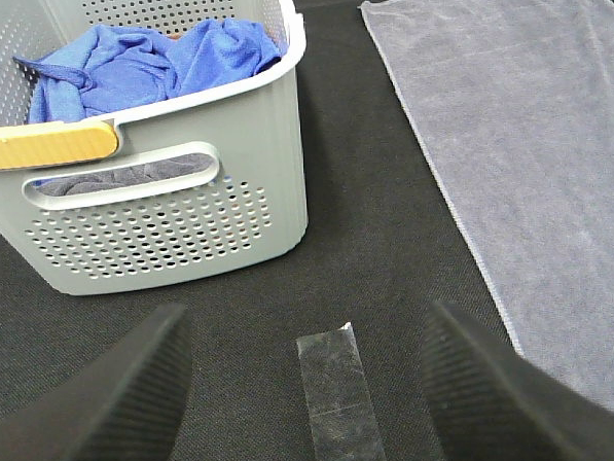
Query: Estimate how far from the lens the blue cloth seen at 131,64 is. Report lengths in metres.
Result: 0.504 metres
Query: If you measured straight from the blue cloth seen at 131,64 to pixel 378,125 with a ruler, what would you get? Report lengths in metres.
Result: 0.259 metres
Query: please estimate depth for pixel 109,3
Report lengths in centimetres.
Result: 57.3 centimetres
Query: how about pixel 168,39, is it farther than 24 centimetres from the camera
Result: yes
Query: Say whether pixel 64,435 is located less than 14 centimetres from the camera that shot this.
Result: yes
